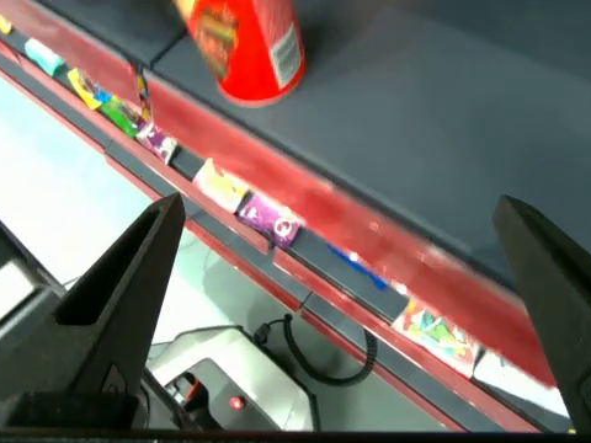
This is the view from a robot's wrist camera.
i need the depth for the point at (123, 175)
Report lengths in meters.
About 1.341 metres
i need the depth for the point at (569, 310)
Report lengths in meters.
About 0.089 metres
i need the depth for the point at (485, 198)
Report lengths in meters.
About 0.228 metres
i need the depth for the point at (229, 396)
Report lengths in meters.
About 0.878 metres
